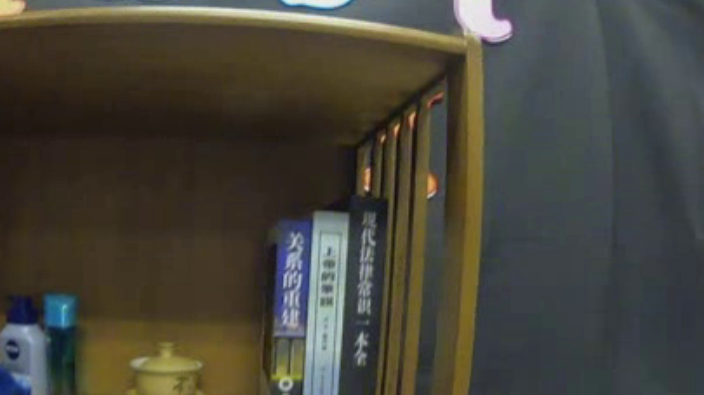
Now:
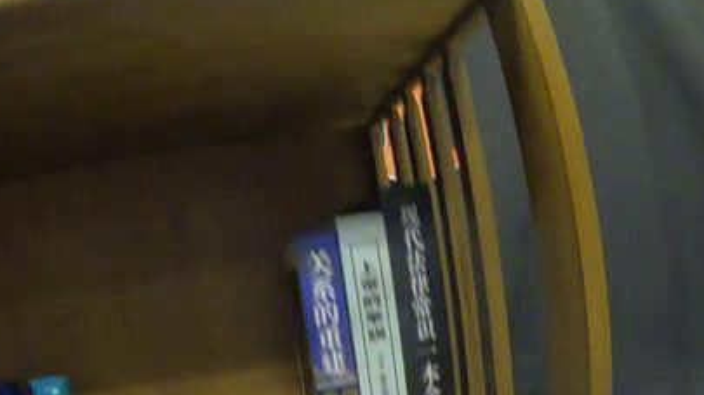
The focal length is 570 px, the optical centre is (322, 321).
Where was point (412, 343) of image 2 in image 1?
[352, 315]
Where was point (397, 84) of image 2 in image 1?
[384, 119]
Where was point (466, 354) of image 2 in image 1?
[390, 329]
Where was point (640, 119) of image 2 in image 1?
[610, 177]
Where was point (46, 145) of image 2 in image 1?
[103, 114]
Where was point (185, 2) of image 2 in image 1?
[248, 42]
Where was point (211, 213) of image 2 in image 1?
[217, 193]
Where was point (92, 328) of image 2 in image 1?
[100, 268]
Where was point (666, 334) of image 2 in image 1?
[590, 371]
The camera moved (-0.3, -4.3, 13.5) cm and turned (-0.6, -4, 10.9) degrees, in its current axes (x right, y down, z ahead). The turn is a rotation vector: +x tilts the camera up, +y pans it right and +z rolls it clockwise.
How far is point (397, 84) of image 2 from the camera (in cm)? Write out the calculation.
Match in image 1: (384, 119)
Lens distortion: too large to triangulate
Depth: about 43.2 cm
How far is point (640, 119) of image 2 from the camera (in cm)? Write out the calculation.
Match in image 1: (610, 177)
Lens distortion: too large to triangulate
Depth: about 104.4 cm
